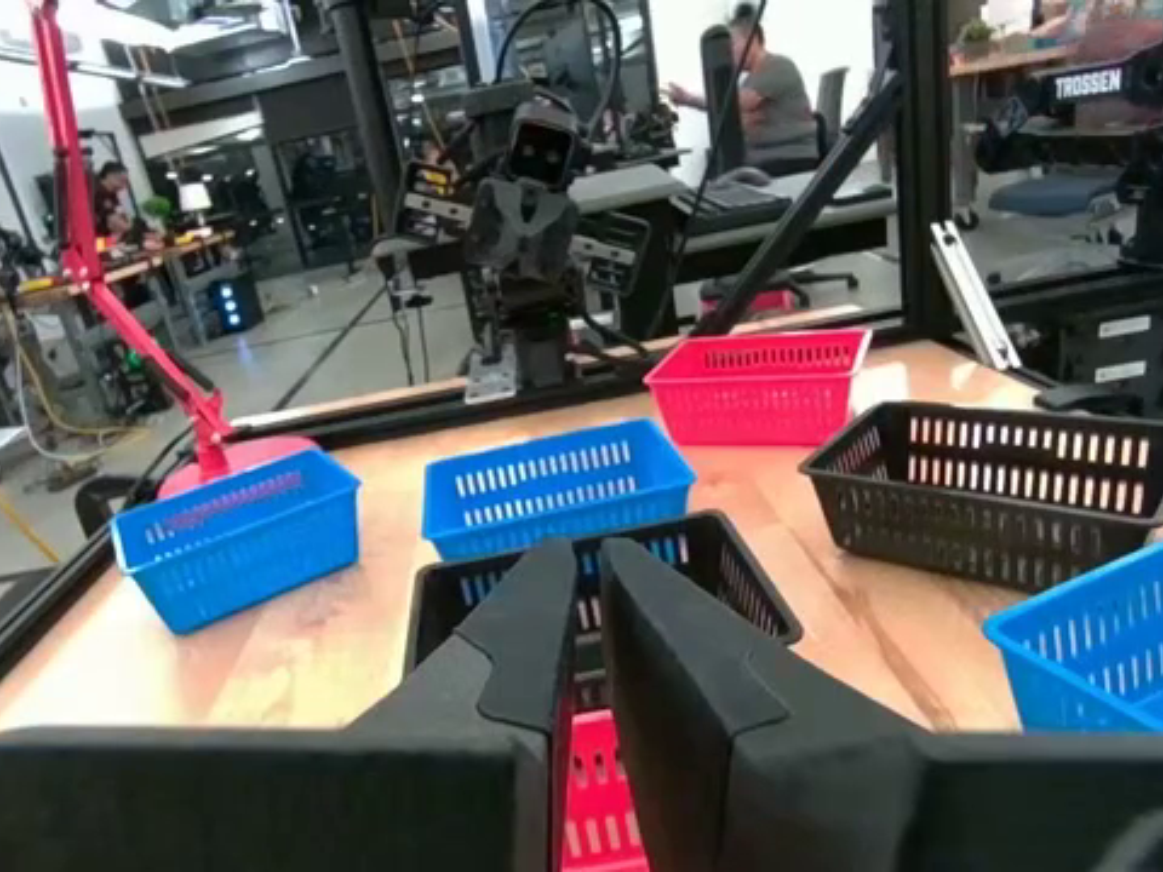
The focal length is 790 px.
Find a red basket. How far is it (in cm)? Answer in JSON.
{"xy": [749, 388], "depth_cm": 56.7}
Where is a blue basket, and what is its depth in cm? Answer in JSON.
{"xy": [253, 534], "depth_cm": 48.8}
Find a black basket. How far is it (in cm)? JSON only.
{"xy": [970, 524], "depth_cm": 36.6}
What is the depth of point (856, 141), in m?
0.68
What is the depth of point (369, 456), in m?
0.73
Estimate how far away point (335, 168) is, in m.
4.54
